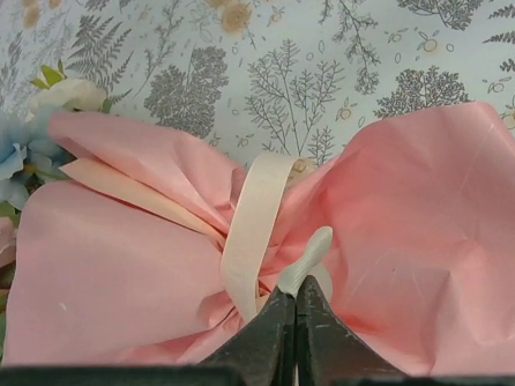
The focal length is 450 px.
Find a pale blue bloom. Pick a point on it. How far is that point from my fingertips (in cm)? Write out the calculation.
Where the fingertips would meet: at (297, 290), depth ≈ 14.9 cm
Pale blue bloom: at (5, 145), depth ≈ 30.4 cm
Ahead = object depth - fingertip depth = 30.4 - 14.9 = 15.5 cm
Right of the fingertips ≈ -20.0 cm
Down from the fingertips ≈ -7.7 cm
Total distance = √(ahead² + right² + down²) = √(15.5² + (-20.0)² + (-7.7)²) = 26.4 cm
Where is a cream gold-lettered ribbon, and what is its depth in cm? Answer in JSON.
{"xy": [271, 171], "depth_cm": 24.6}
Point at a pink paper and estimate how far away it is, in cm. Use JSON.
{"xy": [477, 260], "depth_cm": 19.7}
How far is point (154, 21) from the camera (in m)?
0.43
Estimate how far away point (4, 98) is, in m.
0.52
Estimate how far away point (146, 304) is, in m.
0.23
